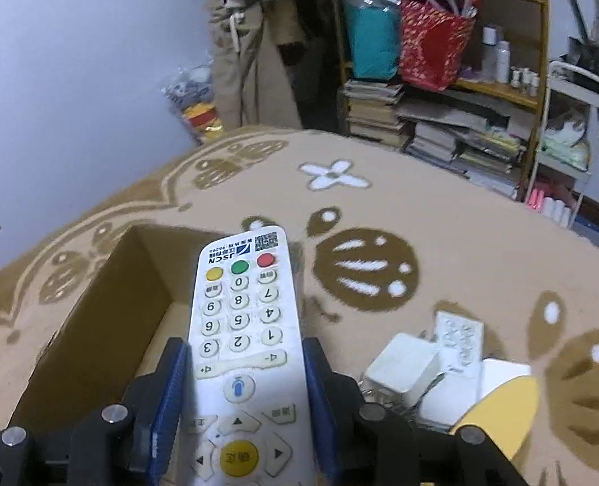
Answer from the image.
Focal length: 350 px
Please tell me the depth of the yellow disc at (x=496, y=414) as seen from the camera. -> 210 millimetres
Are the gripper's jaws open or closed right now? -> Closed around an object
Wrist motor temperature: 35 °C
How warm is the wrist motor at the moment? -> The wrist motor is at 35 °C.
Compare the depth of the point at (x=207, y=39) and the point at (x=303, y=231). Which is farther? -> the point at (x=207, y=39)
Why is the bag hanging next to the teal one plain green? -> It isn't; it's red with a pattern
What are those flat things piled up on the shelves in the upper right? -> Stacks of papers or magazines
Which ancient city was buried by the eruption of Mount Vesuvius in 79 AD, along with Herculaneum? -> Pompeii
